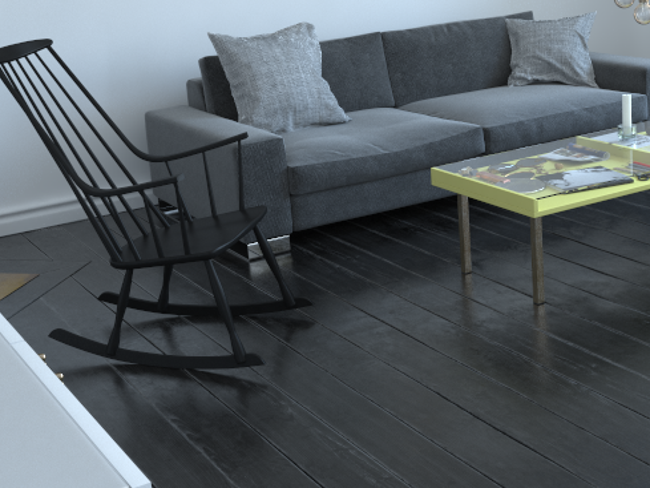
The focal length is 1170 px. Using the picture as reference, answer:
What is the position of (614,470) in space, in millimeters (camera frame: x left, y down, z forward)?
(-708, 550, 2882)

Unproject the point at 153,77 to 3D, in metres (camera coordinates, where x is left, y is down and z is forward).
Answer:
(0.81, -0.79, 5.53)

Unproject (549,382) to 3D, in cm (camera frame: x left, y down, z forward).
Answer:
(-65, 40, 339)

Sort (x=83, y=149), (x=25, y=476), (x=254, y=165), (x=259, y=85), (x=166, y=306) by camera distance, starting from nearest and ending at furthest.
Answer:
(x=166, y=306)
(x=254, y=165)
(x=259, y=85)
(x=83, y=149)
(x=25, y=476)

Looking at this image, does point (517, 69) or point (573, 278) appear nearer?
point (573, 278)

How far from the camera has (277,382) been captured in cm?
355

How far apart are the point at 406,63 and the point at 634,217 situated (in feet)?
4.80

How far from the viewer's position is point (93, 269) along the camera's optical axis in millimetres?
4771

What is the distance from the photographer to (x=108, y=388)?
11.8ft

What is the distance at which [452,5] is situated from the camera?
6.25 m

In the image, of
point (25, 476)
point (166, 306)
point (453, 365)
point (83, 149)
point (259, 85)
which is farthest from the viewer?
point (25, 476)

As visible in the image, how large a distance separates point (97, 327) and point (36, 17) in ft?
5.79

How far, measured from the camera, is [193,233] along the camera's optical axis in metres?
3.83

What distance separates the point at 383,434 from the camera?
3167 millimetres

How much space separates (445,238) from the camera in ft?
15.7

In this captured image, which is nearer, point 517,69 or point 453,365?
point 453,365

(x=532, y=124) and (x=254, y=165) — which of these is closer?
(x=254, y=165)

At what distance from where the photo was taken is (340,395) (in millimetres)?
3423

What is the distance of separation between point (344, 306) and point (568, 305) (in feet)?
2.52

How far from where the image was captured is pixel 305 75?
5.16 meters

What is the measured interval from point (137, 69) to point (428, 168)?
4.90ft

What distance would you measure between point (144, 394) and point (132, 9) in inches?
96.1

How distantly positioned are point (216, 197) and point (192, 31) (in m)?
1.14
